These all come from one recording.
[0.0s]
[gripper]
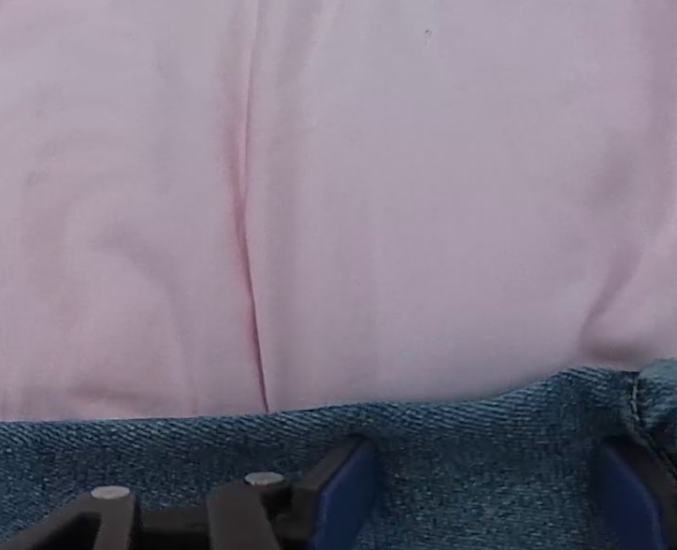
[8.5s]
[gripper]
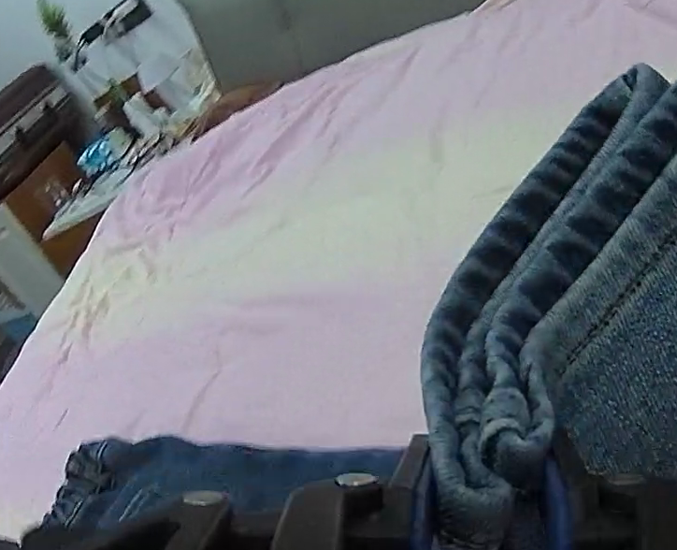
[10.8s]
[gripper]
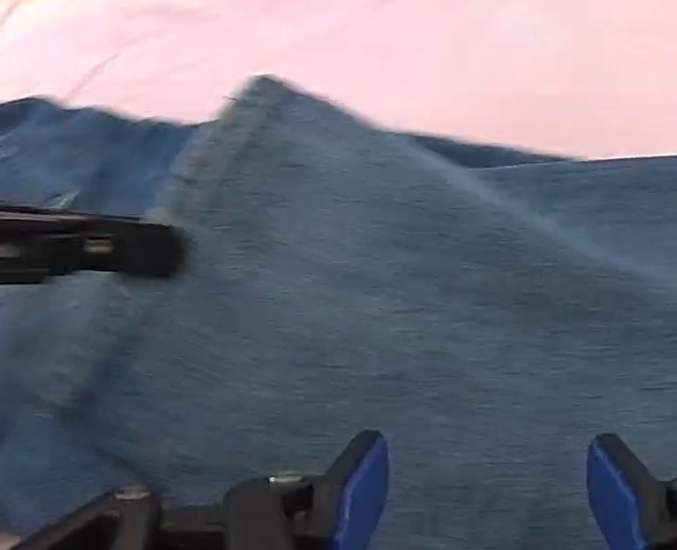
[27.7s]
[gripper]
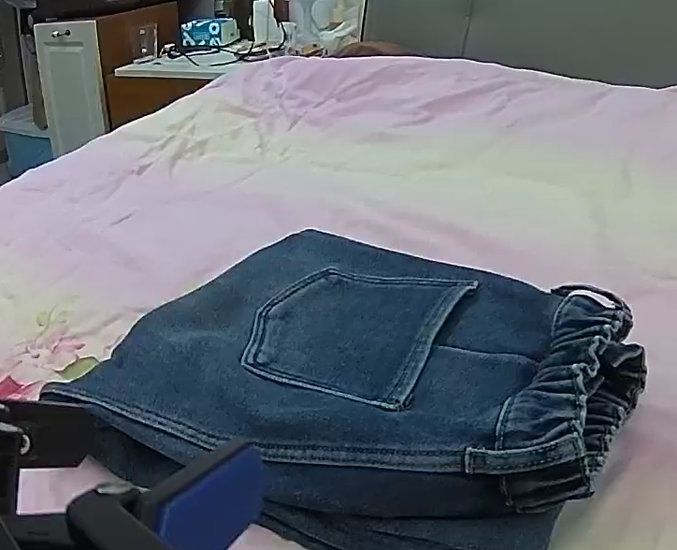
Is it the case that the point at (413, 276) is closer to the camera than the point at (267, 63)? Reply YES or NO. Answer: YES
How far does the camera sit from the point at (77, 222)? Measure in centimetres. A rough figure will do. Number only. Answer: 76
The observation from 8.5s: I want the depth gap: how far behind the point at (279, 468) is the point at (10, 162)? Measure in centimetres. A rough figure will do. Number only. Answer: 132
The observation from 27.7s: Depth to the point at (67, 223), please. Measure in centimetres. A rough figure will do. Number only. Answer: 76
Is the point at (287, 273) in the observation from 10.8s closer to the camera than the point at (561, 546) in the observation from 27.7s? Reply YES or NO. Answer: YES
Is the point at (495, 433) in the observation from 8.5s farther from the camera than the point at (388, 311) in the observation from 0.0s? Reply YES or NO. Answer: NO
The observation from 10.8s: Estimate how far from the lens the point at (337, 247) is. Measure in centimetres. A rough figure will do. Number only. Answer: 20
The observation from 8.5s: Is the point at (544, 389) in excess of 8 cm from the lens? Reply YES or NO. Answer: YES
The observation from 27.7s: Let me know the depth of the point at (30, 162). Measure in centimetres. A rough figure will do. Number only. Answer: 237
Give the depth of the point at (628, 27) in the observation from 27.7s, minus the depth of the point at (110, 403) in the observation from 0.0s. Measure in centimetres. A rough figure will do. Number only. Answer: 97
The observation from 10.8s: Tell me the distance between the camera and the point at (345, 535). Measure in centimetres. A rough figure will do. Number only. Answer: 9
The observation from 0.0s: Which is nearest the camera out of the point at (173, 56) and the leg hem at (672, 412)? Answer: leg hem at (672, 412)
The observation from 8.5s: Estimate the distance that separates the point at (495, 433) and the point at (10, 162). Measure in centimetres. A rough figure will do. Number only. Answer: 203
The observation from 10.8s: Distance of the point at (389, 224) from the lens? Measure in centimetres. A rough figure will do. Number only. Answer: 20
